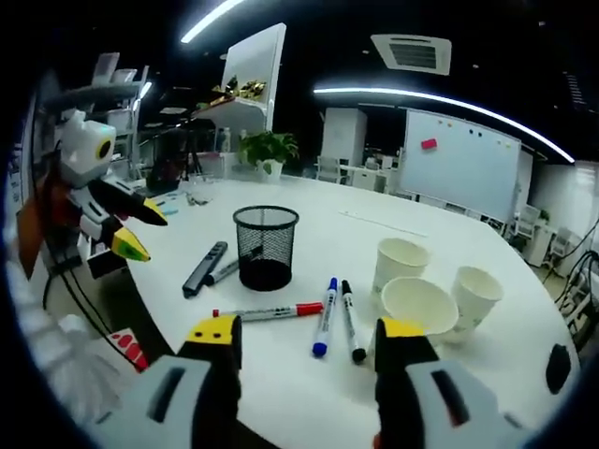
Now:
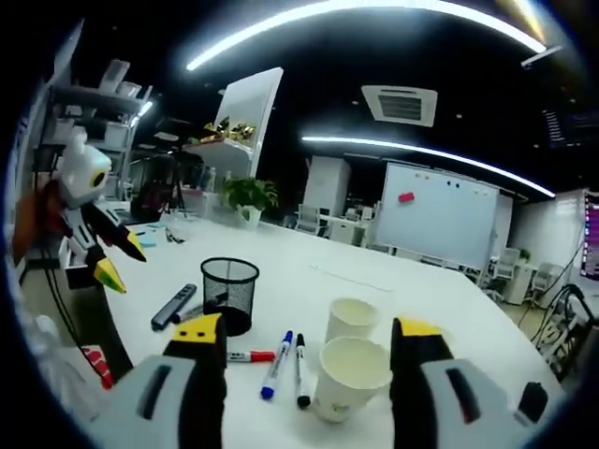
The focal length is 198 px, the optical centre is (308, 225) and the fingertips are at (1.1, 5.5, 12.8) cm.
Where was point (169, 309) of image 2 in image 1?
[201, 271]
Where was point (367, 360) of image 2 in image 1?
[430, 301]
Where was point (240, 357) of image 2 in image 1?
[285, 312]
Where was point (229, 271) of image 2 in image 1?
[264, 218]
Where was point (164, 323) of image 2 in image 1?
[196, 287]
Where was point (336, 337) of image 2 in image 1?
[393, 278]
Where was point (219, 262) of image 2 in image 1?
[252, 211]
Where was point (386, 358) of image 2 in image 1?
[447, 300]
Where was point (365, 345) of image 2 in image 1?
[425, 286]
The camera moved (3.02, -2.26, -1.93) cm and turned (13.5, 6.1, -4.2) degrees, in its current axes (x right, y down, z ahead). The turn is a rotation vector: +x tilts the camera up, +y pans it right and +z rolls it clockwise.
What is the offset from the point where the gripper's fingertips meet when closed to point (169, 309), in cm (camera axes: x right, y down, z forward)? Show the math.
Same point in image 1: (201, 271)
Lens distortion: too large to triangulate
Depth ≈ 23.5 cm
Right of the camera ≈ -21.9 cm
Down from the camera ≈ 13.3 cm
Offset = (right, down, depth) - fingertips = (-21.9, 13.3, 23.5) - (1.1, 5.5, 12.8) = (-23.0, 7.8, 10.7) cm
If I closed now, would that point be between the fingertips? no
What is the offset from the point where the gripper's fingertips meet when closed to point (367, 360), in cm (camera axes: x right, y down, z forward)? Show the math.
Same point in image 1: (430, 301)
Lens distortion: too large to triangulate
Depth ≈ 16.6 cm
Right of the camera ≈ 6.3 cm
Down from the camera ≈ 14.4 cm
Offset = (right, down, depth) - fingertips = (6.3, 14.4, 16.6) - (1.1, 5.5, 12.8) = (5.2, 8.9, 3.8) cm
If I closed now, would that point be between the fingertips? no
